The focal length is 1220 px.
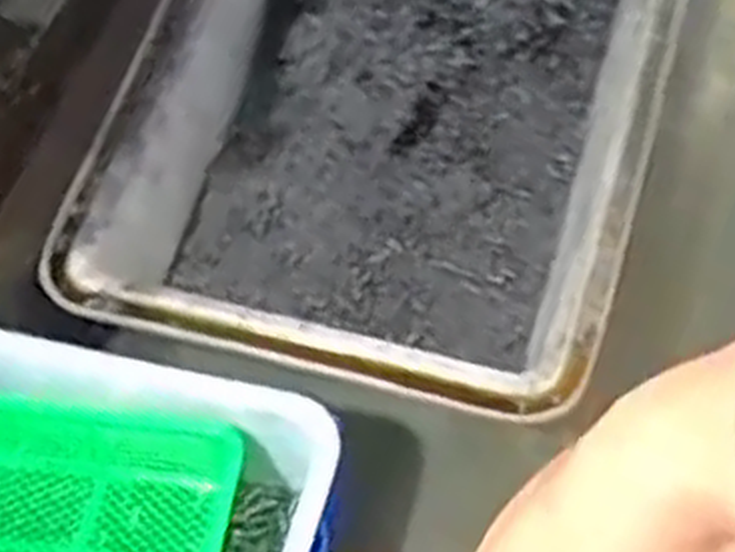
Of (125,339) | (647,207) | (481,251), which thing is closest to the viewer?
(125,339)

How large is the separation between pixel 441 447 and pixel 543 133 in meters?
0.426

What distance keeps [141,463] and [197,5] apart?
56.6 cm

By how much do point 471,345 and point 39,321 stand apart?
1.682 feet

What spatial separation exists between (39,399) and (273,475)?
0.884 feet

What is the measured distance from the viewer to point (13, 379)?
4.418 ft

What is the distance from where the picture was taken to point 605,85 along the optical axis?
4.994 ft

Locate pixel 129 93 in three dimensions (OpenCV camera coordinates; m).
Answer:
(-0.286, -0.220, 1.462)

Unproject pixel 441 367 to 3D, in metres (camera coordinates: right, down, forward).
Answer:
(0.078, 0.095, 1.291)

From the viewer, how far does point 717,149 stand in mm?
1837

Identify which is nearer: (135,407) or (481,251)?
(135,407)

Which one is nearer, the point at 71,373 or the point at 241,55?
the point at 71,373

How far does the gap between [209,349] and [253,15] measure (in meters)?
0.481

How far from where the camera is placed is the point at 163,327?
4.362ft

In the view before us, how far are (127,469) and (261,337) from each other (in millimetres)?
228

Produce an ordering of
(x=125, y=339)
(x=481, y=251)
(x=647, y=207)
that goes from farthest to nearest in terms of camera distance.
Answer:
(x=647, y=207)
(x=481, y=251)
(x=125, y=339)

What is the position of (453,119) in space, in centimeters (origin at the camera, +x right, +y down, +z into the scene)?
(11.4, -20.8, 159.8)

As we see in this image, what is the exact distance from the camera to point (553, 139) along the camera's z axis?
1560 mm

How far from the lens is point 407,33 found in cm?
158.4

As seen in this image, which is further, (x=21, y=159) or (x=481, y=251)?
(x=481, y=251)

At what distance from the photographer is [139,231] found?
4.728 ft

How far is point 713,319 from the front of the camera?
2.051m

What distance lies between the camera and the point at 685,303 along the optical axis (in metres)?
2.053
